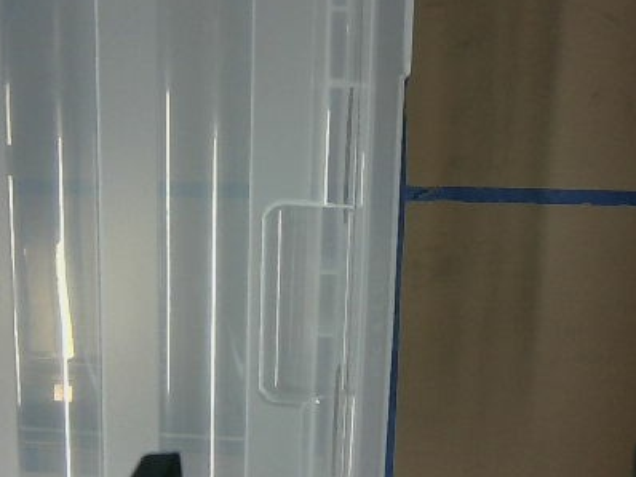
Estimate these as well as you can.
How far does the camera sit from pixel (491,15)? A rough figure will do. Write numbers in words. Forty-five centimetres
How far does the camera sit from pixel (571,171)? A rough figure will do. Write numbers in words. Forty-seven centimetres
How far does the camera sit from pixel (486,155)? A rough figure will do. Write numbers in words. Forty-seven centimetres
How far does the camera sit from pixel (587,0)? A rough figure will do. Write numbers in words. Forty-five centimetres
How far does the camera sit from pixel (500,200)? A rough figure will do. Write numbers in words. Forty-eight centimetres
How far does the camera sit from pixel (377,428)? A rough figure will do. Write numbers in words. Thirty-four centimetres
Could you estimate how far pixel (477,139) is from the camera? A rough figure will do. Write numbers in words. Forty-seven centimetres
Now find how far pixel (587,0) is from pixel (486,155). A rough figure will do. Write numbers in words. Eleven centimetres
